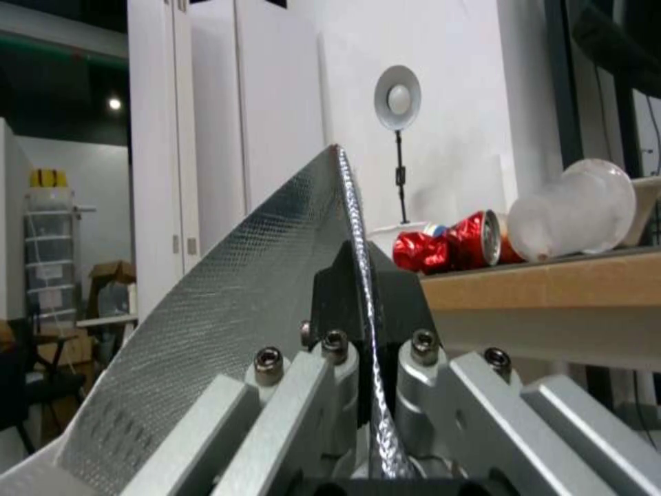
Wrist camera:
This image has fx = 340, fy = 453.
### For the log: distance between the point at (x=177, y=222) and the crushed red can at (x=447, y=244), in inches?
approx. 39.5 inches

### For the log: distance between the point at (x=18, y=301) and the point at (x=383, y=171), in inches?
approx. 133.4 inches

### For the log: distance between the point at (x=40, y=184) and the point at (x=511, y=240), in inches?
approx. 173.7 inches

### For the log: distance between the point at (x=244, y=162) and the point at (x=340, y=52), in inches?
approx. 23.8 inches

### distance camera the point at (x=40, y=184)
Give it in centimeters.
approx. 340.2 centimeters

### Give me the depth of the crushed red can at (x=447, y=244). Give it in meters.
approx. 0.431 meters

